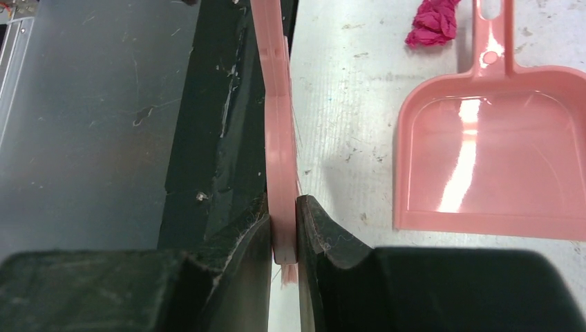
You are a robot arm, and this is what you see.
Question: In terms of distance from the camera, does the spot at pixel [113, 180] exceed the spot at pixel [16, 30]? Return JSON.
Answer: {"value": false}

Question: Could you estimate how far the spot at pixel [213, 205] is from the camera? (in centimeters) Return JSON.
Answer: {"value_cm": 33.3}

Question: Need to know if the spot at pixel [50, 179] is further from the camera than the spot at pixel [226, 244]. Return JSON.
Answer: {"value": true}

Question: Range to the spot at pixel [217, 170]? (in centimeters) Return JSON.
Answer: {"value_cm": 33.8}

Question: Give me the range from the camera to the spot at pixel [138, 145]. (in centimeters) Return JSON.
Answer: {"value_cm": 38.9}

